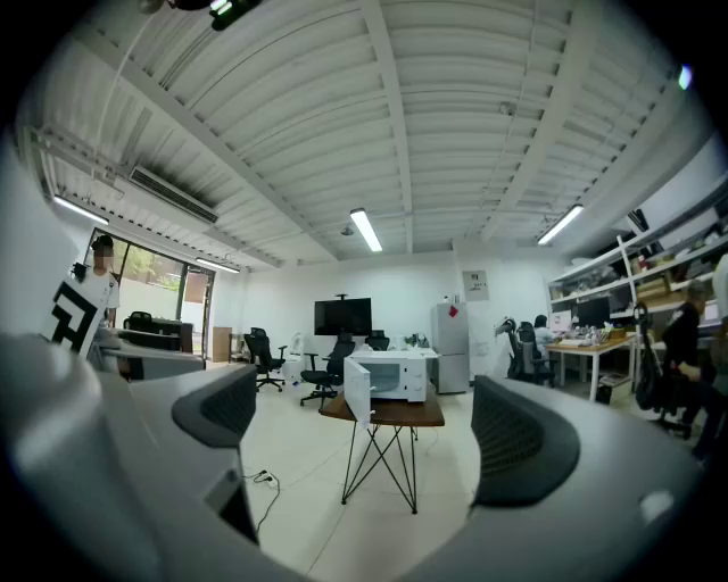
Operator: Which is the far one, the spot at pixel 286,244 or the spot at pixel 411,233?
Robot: The spot at pixel 286,244, it's more distant.
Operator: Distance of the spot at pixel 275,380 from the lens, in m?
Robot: Depth: 2.95 m.
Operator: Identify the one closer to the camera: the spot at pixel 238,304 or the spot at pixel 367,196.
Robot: Pretty sure it's the spot at pixel 367,196.
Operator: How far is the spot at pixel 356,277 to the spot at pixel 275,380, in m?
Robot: Around 2.72 m.
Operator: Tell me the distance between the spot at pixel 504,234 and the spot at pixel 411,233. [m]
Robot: approx 2.01 m
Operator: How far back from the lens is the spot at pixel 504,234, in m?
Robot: Looks like 2.83 m.
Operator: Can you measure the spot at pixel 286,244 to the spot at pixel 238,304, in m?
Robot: Straight line: 2.72 m.
